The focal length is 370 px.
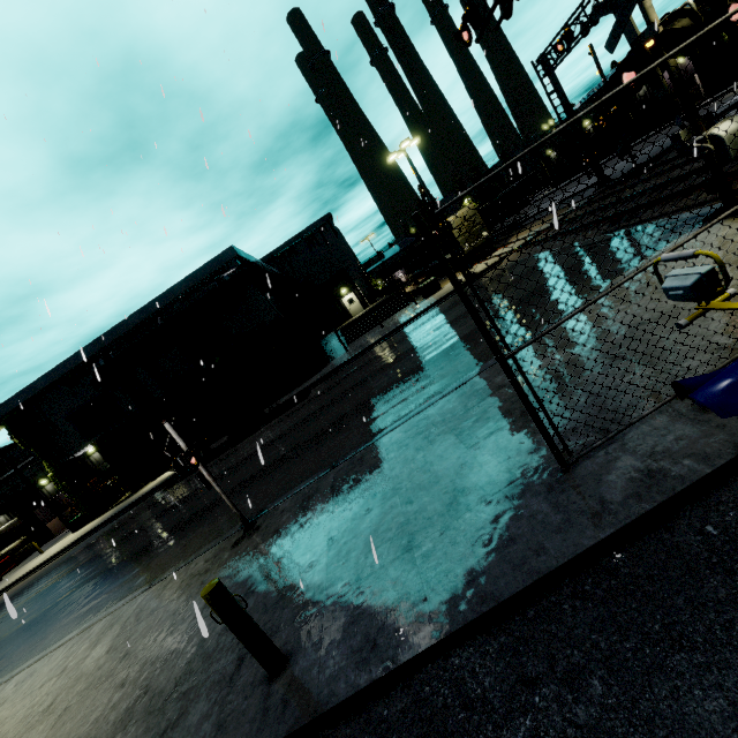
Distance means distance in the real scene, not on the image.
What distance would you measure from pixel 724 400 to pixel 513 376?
187cm

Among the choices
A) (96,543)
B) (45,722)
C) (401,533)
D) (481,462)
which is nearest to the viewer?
(401,533)

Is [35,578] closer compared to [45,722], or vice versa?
[45,722]

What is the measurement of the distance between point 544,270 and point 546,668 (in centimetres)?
1417

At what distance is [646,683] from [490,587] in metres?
1.19

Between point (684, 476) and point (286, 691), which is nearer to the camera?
point (684, 476)

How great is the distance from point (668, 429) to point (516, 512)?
170cm

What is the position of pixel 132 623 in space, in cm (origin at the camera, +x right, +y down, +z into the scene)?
(-462, 496, 719)

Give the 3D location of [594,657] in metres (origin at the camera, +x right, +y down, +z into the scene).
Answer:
(1.54, 1.97, 2.52)

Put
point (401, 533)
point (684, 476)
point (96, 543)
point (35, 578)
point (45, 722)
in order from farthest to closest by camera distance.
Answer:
1. point (35, 578)
2. point (96, 543)
3. point (45, 722)
4. point (401, 533)
5. point (684, 476)

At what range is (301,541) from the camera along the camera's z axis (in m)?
6.07

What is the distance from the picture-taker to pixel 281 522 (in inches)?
283

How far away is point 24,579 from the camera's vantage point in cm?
2411

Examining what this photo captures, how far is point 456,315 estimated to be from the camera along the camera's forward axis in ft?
55.2

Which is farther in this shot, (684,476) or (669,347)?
(669,347)

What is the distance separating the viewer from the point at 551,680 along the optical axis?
8.34ft

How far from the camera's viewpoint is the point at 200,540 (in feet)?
33.1

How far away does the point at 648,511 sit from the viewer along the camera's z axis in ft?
10.00

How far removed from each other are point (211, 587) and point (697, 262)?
350 inches

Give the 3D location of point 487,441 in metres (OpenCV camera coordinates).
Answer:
(1.74, 1.06, 5.43)

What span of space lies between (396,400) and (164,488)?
19.7 meters

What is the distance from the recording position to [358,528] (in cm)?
540

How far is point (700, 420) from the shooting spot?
3527 mm
